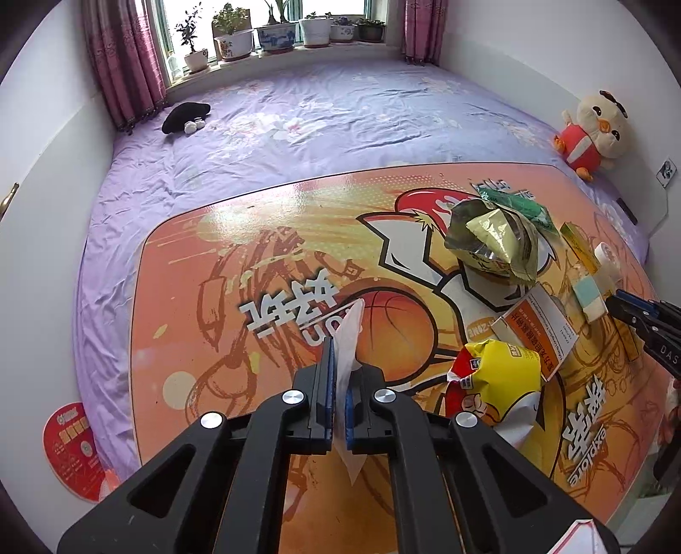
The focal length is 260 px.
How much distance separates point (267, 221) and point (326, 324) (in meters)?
0.091

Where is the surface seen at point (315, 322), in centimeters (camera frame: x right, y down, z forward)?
(-1.3, 2.3, 13.9)

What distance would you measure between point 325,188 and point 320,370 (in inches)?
6.19

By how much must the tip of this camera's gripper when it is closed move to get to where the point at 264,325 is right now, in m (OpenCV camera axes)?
(-0.040, -0.010, 0.006)

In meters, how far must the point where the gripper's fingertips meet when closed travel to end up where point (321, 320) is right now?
0.019

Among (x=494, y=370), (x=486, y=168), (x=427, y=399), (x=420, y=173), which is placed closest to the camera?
(x=494, y=370)

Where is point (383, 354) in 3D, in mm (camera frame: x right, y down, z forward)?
(23, 38, 130)

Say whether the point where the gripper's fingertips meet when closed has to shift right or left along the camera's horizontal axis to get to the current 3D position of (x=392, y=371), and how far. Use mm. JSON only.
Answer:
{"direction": "right", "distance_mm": 27}

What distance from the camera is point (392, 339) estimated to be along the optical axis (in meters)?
0.135

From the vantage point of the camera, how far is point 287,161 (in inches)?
26.22

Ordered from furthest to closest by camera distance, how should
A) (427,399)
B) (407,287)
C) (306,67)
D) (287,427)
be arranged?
1. (306,67)
2. (407,287)
3. (427,399)
4. (287,427)

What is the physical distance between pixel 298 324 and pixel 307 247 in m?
0.054

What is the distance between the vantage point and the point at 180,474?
45 mm

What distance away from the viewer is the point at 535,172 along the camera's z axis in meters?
0.264

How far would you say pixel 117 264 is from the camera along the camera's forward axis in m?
0.440

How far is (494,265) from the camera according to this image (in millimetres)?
130

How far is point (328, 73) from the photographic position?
43.57 inches

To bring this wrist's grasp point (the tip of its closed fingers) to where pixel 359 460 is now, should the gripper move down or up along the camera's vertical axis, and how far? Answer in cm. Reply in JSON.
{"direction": "down", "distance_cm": 4.6}

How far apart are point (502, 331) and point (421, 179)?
155 millimetres

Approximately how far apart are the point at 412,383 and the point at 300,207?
14.4 centimetres

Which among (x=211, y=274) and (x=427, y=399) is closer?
(x=427, y=399)

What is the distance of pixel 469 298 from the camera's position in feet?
0.490

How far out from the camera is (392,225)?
0.183m

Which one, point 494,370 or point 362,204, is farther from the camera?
point 362,204

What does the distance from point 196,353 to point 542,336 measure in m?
0.197

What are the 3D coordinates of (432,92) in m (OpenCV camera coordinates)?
(0.494, -0.993, 1.057)

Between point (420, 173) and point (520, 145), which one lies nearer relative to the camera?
point (420, 173)
